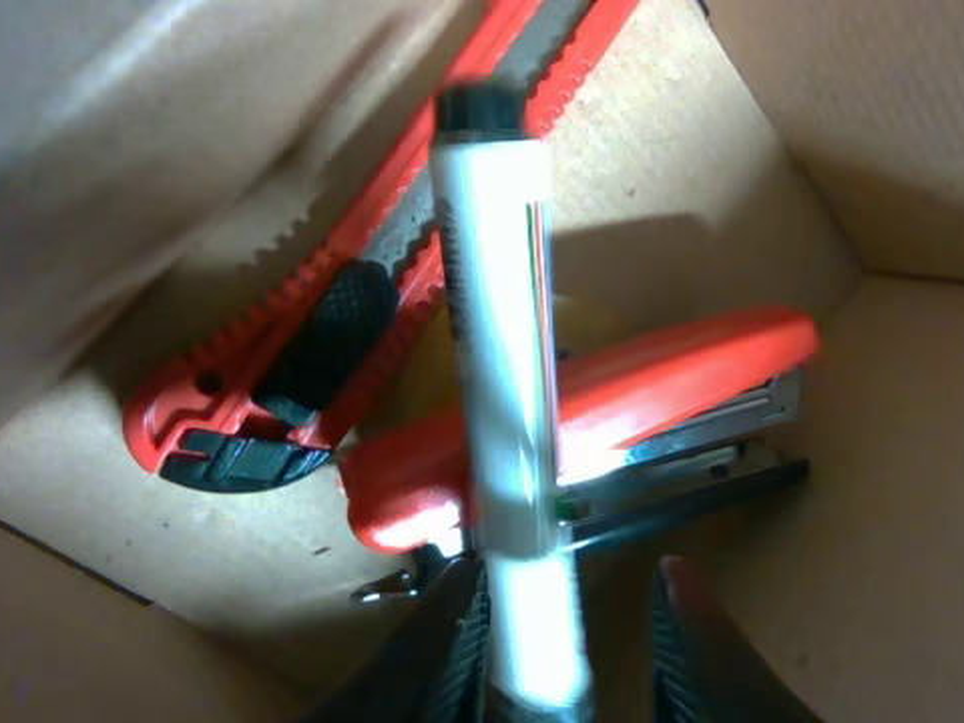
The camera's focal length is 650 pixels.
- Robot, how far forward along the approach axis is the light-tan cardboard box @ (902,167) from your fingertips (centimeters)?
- about 8.0cm
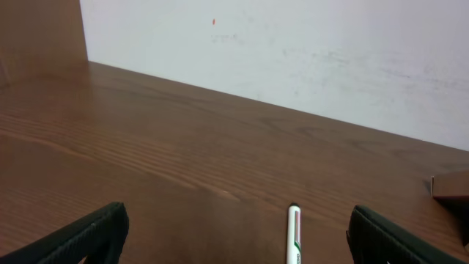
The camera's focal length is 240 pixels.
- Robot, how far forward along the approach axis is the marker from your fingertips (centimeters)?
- about 11.0cm
